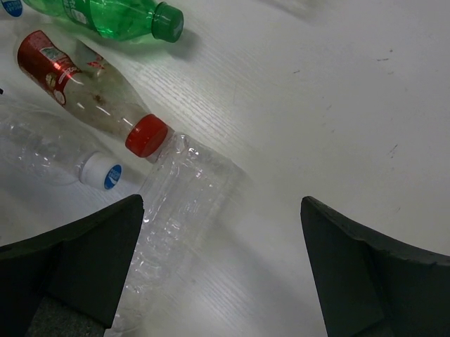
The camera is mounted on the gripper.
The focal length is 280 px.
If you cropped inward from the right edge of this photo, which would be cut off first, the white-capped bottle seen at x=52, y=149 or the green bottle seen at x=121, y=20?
The green bottle

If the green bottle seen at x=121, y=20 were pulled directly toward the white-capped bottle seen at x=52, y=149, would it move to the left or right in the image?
Left

